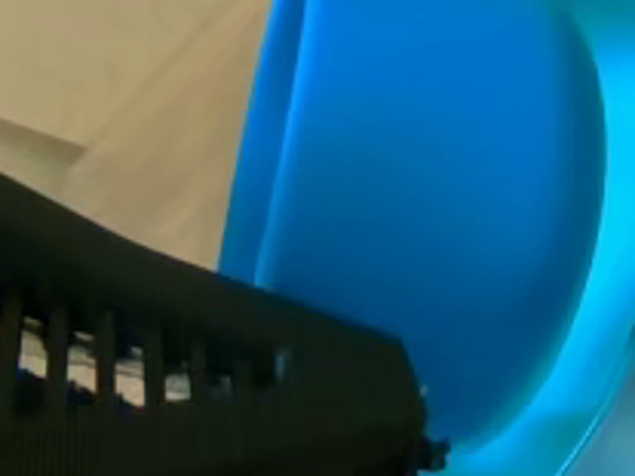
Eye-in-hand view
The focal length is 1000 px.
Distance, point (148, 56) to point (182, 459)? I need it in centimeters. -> Around 76.4 centimeters, point to point.
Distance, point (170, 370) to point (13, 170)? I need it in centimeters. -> Around 97.7 centimeters, point to point.
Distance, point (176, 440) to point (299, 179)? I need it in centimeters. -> Around 4.6 centimeters, point to point.
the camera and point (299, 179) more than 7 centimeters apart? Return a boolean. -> true
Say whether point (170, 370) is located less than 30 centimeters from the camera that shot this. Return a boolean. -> true
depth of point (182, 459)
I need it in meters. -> It's about 0.084 meters away.
